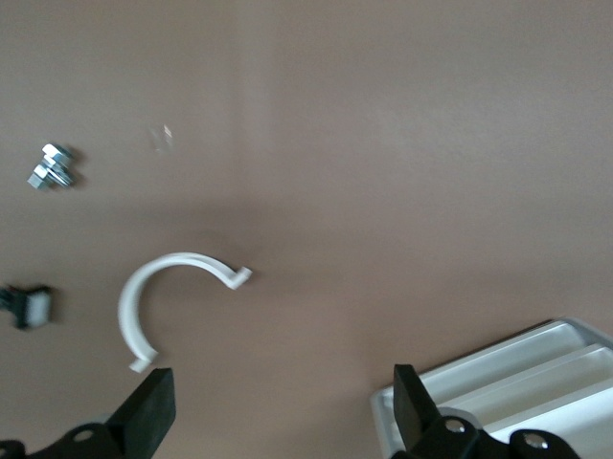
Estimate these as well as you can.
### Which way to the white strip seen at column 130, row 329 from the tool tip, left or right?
Confirmed: left.

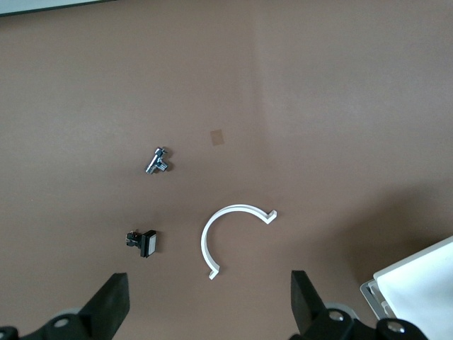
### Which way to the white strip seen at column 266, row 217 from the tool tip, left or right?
Confirmed: right.

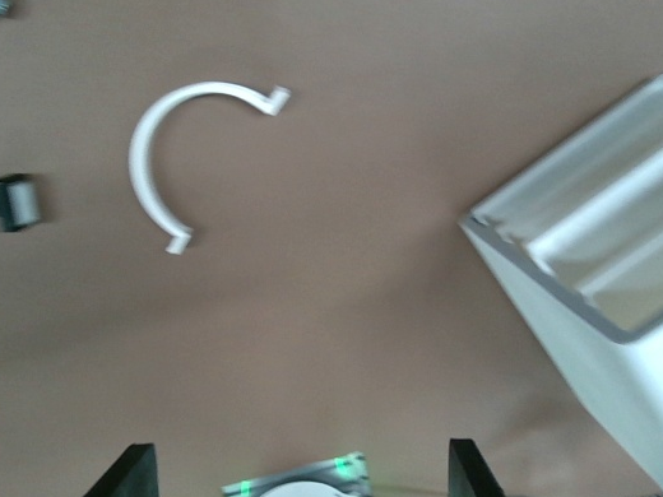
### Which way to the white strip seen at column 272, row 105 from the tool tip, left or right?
Confirmed: left.

